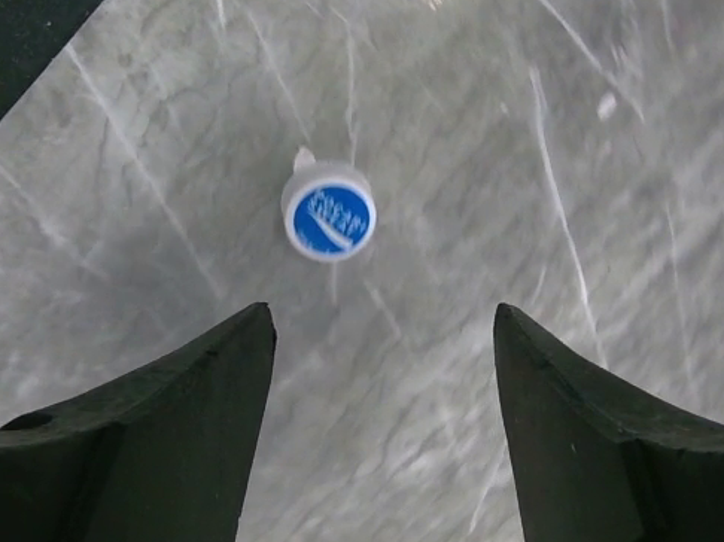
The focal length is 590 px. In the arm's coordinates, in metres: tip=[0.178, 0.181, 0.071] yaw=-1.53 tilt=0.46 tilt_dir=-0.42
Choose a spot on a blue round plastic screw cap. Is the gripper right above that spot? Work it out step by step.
Blue round plastic screw cap: pixel (329, 215)
Going straight down, the gripper lands at: (355, 238)
Offset right in the picture ≈ -0.007 m
Offset up in the picture ≈ 0.009 m
Picture right, in the arm's axes = (cos(yaw), sin(yaw)) = (cos(-1.53), sin(-1.53)) = (0.041, -0.999)
Picture up, in the arm's axes = (-sin(yaw), cos(yaw)) = (0.999, 0.041)
Move = offset right × picture right + offset up × picture up = -0.007 × (0.041, -0.999) + 0.009 × (0.999, 0.041) = (0.009, 0.007) m
Goal = tip + move = (0.178, 0.181) + (0.009, 0.007) = (0.187, 0.188) m
Distance to move = √(0.009² + 0.007²) = 0.011 m
Lined up (within 0.02 m)? 0.011 < 0.02, so yes
